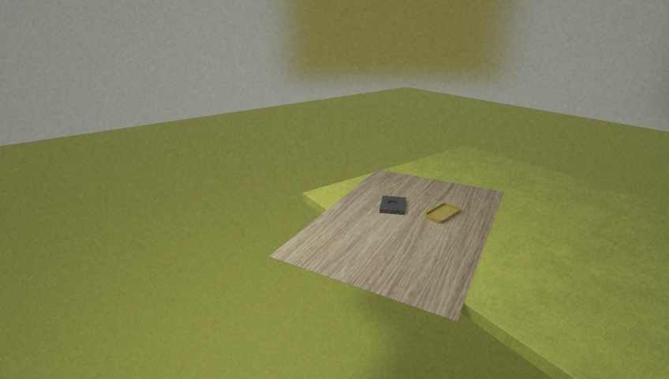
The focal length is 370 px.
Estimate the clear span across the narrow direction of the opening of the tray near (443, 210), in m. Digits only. 0.049
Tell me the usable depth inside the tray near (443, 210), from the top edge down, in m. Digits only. 0.008
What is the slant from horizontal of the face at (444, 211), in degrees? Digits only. 1
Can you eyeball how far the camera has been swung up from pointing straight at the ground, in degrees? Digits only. 66
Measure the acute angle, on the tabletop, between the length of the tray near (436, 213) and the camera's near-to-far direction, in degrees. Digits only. 47
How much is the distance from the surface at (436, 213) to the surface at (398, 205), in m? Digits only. 0.101
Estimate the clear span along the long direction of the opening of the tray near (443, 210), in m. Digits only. 0.093
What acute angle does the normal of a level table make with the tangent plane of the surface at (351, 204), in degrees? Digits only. 90
